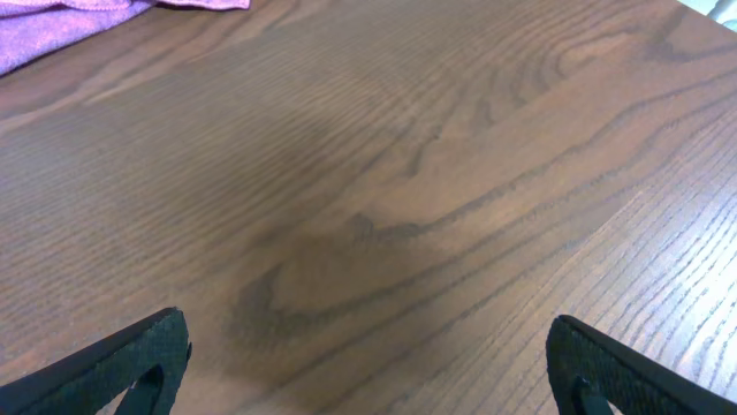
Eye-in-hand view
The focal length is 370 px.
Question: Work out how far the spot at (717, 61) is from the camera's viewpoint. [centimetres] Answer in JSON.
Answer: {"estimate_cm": 31.4}

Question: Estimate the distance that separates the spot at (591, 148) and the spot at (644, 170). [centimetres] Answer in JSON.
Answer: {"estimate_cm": 3.7}

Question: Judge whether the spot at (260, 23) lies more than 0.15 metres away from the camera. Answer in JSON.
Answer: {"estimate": true}

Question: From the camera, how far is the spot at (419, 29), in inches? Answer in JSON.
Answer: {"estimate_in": 12.3}

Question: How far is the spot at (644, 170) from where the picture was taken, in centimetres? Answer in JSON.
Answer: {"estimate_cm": 25.2}

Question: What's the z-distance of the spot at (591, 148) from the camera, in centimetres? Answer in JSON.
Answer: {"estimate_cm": 25.9}

